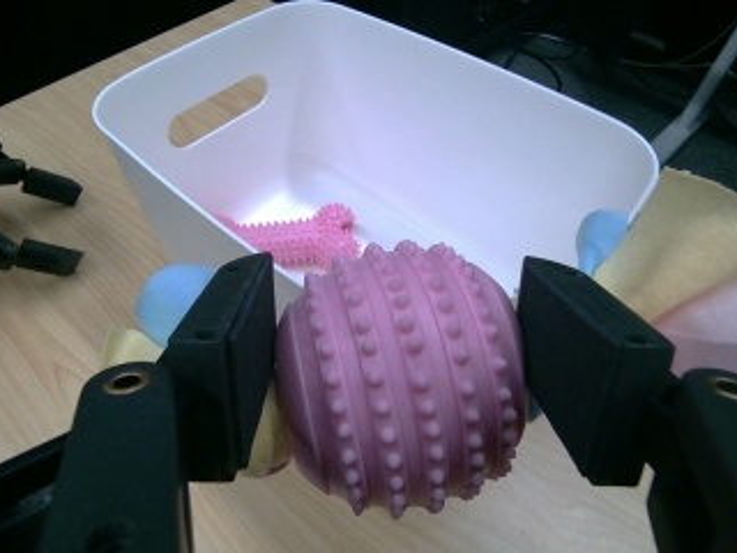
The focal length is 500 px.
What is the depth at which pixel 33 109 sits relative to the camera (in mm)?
498

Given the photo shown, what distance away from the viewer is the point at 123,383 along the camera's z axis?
0.220 feet

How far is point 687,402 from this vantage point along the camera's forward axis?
0.218 feet

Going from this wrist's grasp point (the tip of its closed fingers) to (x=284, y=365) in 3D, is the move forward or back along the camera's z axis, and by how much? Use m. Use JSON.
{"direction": "back", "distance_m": 0.019}

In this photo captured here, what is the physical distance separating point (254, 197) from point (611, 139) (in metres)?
0.258

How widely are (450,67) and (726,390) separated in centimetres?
28.0

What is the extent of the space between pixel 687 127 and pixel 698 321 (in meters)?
1.717

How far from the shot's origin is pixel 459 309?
93 mm

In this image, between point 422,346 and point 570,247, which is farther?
point 570,247

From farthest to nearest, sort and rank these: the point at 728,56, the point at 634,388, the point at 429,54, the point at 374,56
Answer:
the point at 728,56
the point at 374,56
the point at 429,54
the point at 634,388

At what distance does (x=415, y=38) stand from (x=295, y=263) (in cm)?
17.1

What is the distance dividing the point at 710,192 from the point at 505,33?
185.2 centimetres

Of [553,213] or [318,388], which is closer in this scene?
[318,388]

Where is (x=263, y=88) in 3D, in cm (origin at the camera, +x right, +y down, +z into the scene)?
(-11.0, -19.7, 52.2)

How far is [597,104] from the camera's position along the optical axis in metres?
1.628

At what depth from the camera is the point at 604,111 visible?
160.7 centimetres

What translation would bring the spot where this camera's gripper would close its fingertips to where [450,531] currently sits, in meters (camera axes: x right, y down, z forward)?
(0.039, 0.133, 0.161)

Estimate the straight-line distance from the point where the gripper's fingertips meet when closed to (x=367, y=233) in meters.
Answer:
0.286

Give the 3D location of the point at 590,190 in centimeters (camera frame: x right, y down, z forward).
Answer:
(12.5, -4.9, 28.5)

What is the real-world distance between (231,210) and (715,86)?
1534 mm

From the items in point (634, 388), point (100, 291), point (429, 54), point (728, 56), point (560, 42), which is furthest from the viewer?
point (560, 42)

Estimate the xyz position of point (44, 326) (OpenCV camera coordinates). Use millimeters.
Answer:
(-229, 35, 347)

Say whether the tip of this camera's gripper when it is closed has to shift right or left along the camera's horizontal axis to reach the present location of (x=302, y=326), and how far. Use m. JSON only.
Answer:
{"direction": "left", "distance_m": 0.018}

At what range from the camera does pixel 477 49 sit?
1666 millimetres

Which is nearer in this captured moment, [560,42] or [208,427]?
[208,427]

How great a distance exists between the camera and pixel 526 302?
0.096 meters

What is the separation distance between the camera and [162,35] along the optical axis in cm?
59.2
